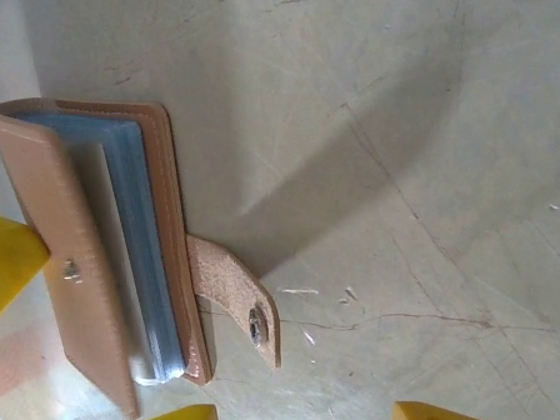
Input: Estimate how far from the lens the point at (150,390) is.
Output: 21.7cm
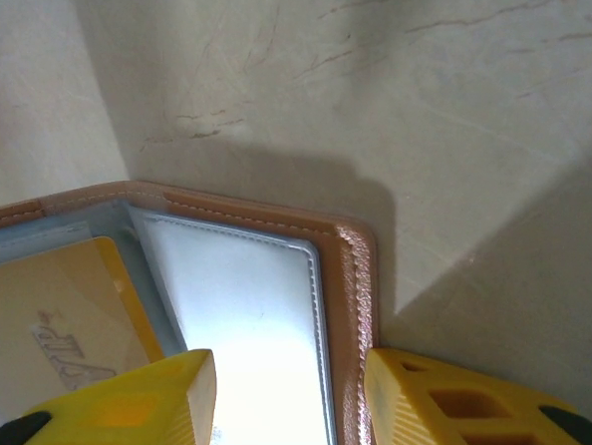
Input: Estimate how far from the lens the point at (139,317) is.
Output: 12.7cm
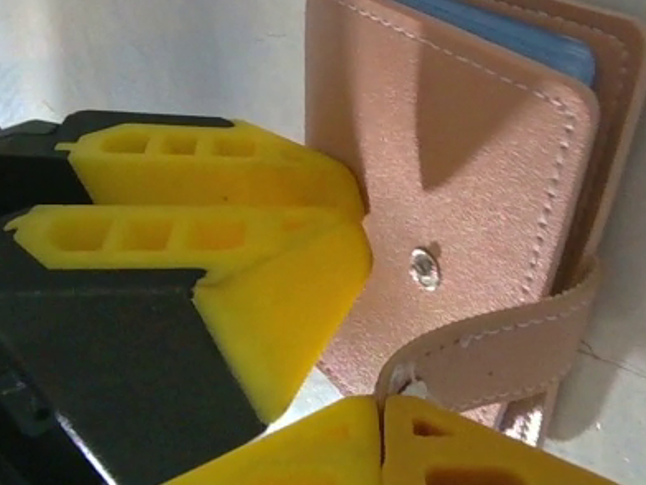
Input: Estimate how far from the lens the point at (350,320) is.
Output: 16.4cm
